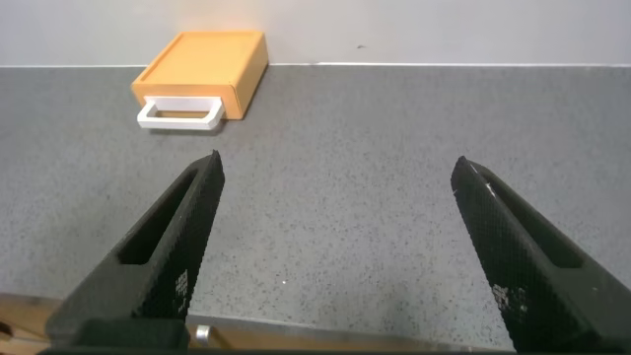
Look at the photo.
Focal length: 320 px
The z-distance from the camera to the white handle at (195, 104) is 57.4 cm.
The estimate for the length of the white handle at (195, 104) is 15.3 cm.
